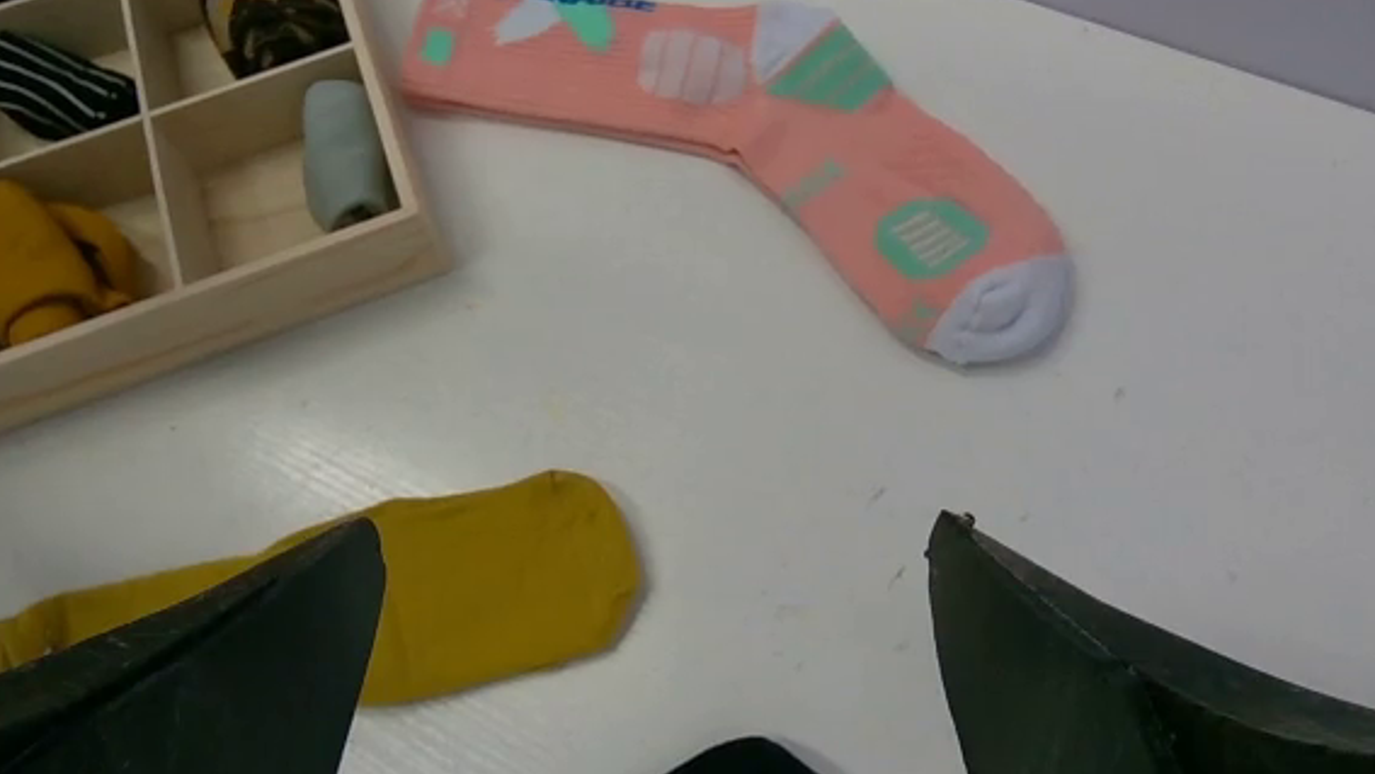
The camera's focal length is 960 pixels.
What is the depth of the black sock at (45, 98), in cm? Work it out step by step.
True span ≈ 4.7 cm
Opposite edges: (31, 133), (65, 53)
Span in pixels = √((65 - 31)² + (133 - 53)²) = 87 px
Depth = focal length · true span / span in pixels = 960 · 4.7 / 87 = 51.9 cm
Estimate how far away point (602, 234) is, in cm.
47.6
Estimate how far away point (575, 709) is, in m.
0.390
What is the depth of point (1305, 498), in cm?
40.0
